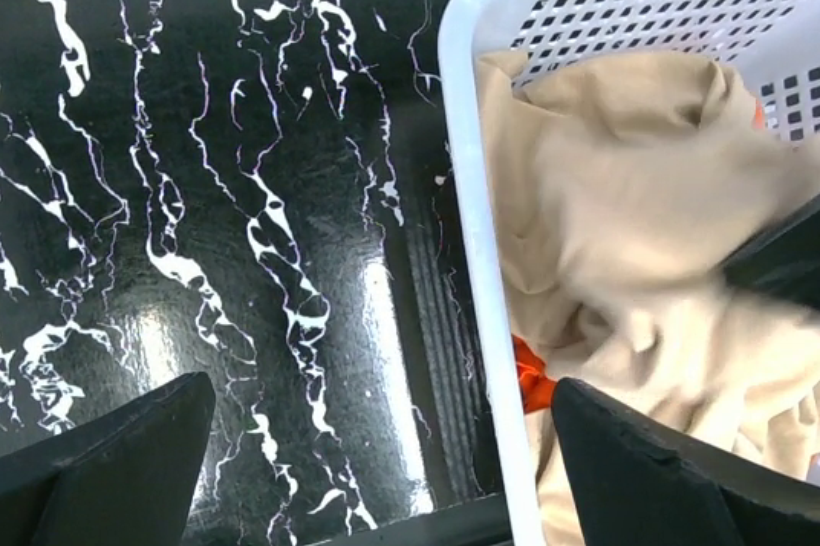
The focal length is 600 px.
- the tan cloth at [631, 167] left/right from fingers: Right: 127 millimetres
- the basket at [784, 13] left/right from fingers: Right: 213 millimetres
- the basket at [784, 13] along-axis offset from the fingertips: 252 millimetres
